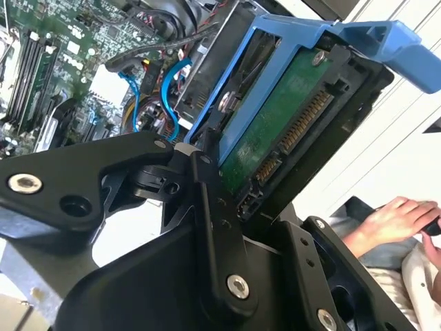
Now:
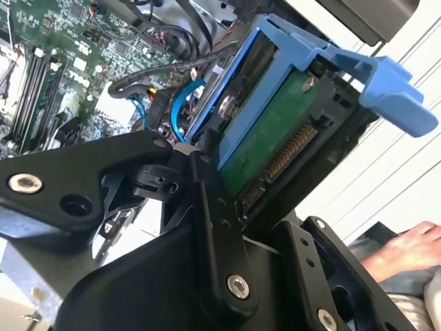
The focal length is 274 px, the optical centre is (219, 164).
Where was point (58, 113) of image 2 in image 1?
[54, 95]
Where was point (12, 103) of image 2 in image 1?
[8, 86]
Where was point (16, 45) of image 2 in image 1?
[11, 30]
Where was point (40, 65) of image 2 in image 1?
[35, 48]
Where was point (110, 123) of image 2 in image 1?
[103, 104]
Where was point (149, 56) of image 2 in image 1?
[139, 39]
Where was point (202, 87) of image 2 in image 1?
[189, 66]
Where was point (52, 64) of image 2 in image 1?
[47, 47]
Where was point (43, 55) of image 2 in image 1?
[38, 39]
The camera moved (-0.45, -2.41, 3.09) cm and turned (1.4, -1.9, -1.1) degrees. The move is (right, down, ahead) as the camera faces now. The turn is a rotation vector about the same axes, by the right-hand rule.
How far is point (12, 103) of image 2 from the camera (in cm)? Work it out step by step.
In image 1: (8, 86)
Lens distortion: small
With the camera's turn undone = (8, 86) rotated by (-1.4, 1.9, 1.1) degrees = (25, 91)
Disparity in x = 25 − 12 = 13 px
Pixels from centre = 25 − 219 = -194 px
Depth = (focal length × move right − pixels from centre × move ahead) ÷ disparity = (274 × (-0.45) − (-194) × 3.09) ÷ 13 = (-123.3 − (-599.46)) ÷ 13 = 476.16 ÷ 13 = 36.6 cm
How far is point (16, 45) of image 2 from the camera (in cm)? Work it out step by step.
In image 1: (11, 30)
Lens distortion: small
With the camera's turn undone = (11, 30) rotated by (-1.4, 1.9, 1.1) degrees = (30, 38)
Disparity in x = 30 − 16 = 14 px
Pixels from centre = 30 − 219 = -189 px
Depth = (focal length × move right − pixels from centre × move ahead) ÷ disparity = (274 × (-0.45) − (-189) × 3.09) ÷ 14 = (-123.3 − (-584.01)) ÷ 14 = 460.71 ÷ 14 = 32.9 cm
